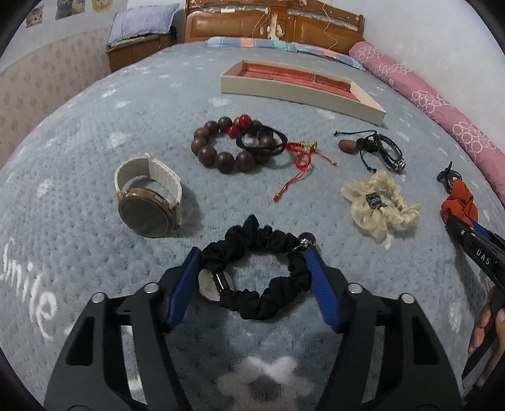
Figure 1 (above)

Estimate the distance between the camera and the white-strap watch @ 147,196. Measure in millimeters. 113
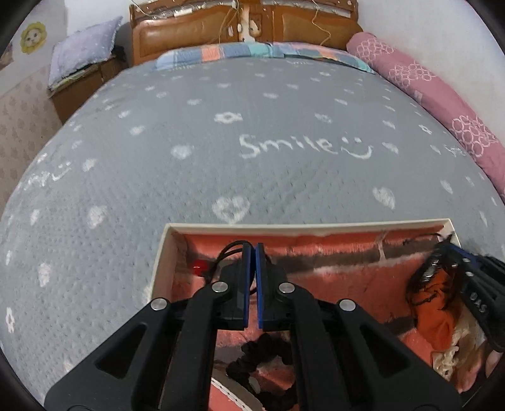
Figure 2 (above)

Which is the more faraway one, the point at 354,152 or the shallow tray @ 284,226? point at 354,152
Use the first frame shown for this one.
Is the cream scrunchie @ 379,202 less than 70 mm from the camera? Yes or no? no
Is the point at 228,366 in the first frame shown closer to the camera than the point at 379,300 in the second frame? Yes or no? yes
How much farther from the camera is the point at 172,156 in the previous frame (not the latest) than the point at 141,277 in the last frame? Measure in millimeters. 35
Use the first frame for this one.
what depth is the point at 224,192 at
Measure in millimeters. 167
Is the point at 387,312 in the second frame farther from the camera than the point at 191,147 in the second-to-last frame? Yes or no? no
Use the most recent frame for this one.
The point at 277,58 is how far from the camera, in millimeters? 794
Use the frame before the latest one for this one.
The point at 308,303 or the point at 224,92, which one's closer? point at 308,303
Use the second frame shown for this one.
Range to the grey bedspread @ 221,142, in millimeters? 294
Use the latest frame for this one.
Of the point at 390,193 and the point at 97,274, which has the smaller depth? point at 97,274
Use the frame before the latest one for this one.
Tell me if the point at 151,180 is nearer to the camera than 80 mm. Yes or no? no
